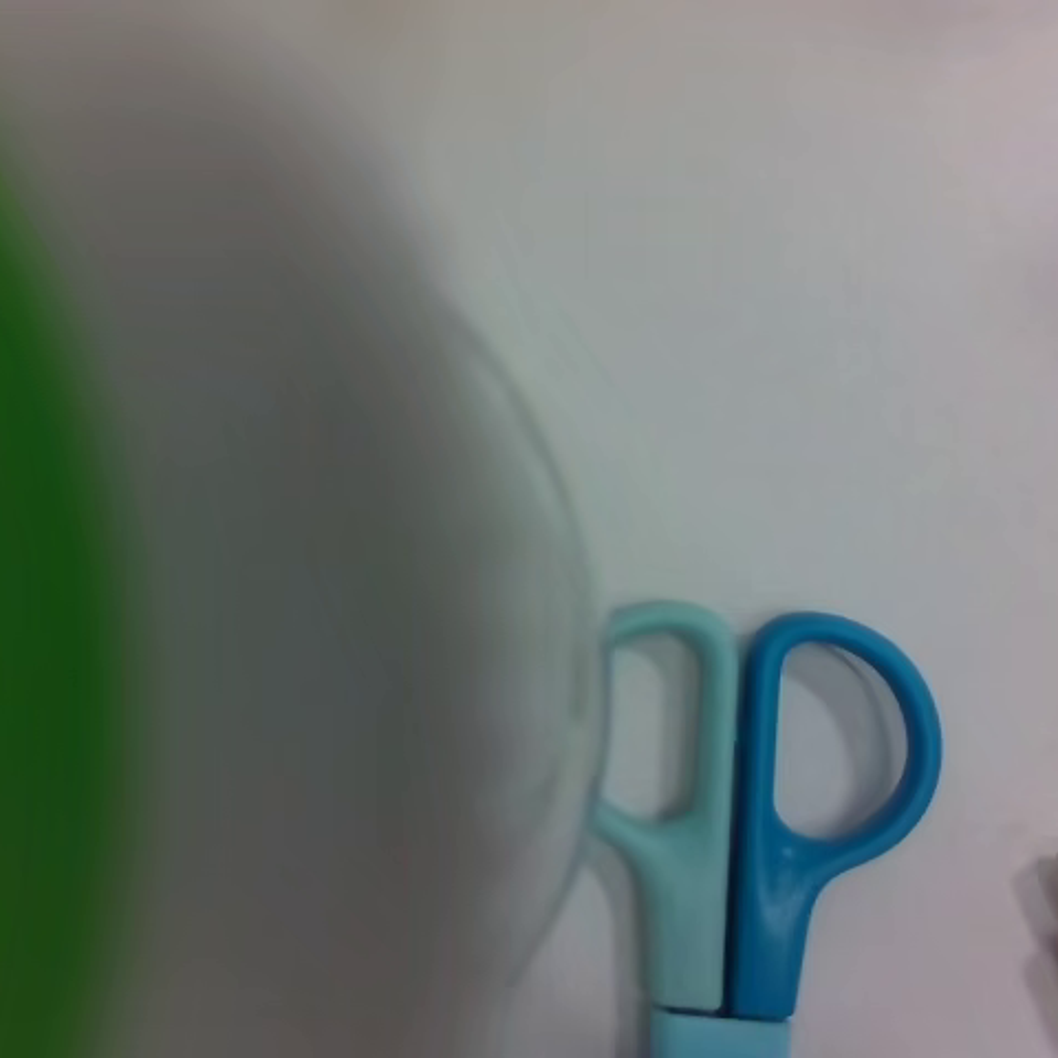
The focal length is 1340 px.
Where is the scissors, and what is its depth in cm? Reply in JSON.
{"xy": [728, 880], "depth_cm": 18.8}
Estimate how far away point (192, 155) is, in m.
0.194
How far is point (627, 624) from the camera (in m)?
0.191
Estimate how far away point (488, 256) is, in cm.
19.6
